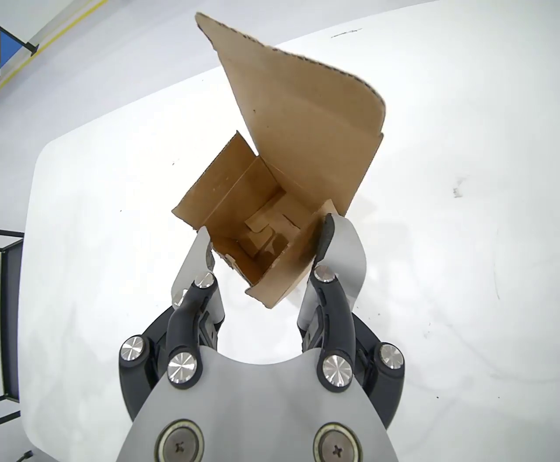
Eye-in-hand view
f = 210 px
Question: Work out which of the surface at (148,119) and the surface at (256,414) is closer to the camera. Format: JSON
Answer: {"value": "surface at (256,414)"}

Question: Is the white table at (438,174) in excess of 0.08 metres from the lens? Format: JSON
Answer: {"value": true}

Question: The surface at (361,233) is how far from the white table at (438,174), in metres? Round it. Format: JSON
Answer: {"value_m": 0.09}

